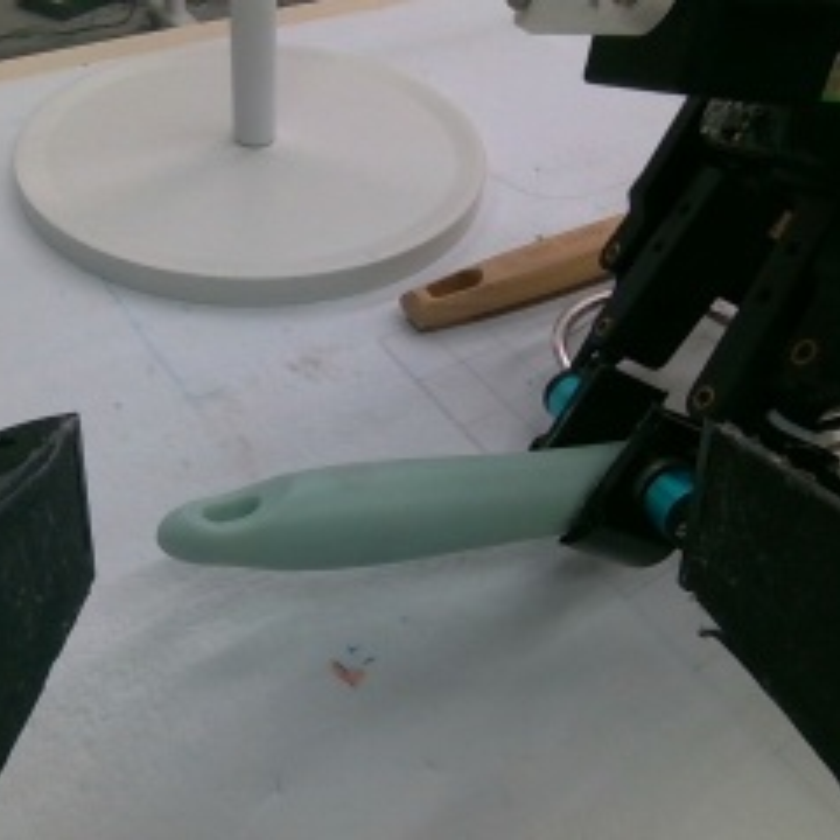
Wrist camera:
To push the wooden handle @ [551, 267] off the nearer of the photo's left and right edges, which side of it do I poke, left or right?

left

Which way, left or right in the image, would the wooden handle @ [551, 267] be shoved if the pale green handle @ [358, 516] were pushed straight into it?

right

